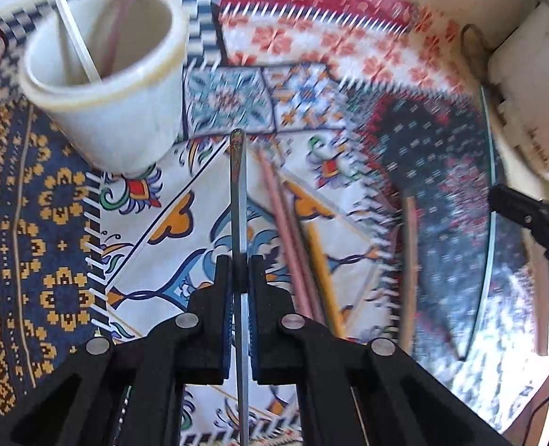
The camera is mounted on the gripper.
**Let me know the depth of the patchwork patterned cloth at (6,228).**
135 mm

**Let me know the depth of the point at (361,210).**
203 mm

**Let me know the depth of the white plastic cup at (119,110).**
99 mm

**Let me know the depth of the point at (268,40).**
221 mm

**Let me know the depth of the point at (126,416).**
44 mm

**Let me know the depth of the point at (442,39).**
288 mm

